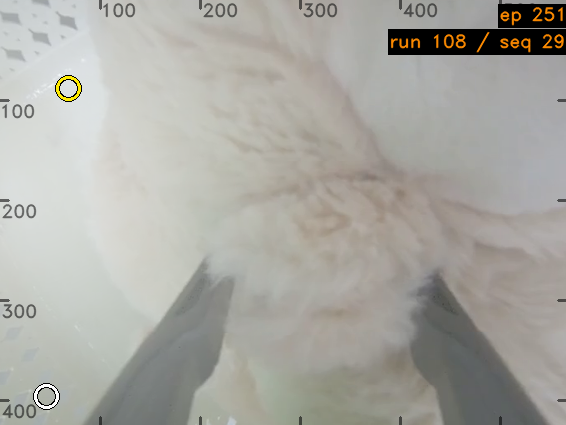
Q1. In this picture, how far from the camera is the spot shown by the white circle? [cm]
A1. Approx. 18.7 cm

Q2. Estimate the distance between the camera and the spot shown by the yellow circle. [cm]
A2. Approx. 20.2 cm

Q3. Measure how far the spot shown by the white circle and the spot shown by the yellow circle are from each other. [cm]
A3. Approx. 14.2 cm

